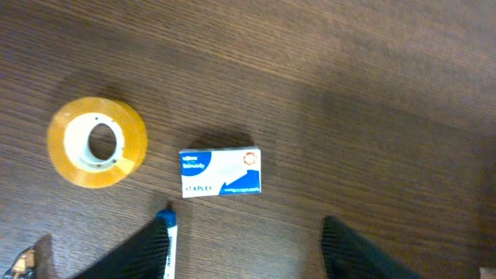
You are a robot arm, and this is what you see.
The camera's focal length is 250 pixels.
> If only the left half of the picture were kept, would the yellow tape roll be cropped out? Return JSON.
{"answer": "no"}
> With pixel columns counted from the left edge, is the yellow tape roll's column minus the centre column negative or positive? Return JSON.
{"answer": "negative"}
